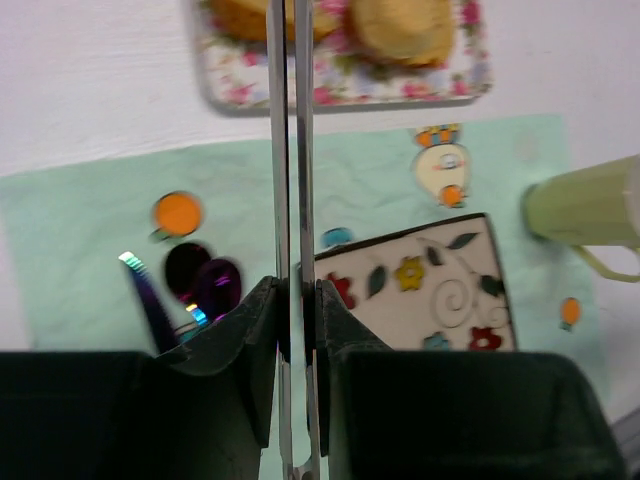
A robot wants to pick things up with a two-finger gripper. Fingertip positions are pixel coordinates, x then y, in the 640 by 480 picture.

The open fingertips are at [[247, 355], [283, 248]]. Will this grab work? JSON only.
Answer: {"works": false, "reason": "misses"}

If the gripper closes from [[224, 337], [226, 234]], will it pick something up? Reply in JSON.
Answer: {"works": true}

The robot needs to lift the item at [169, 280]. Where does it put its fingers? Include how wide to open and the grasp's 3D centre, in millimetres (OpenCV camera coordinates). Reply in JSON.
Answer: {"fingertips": [[189, 326], [217, 236]], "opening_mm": 70, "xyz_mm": [-82, 28, 295]}

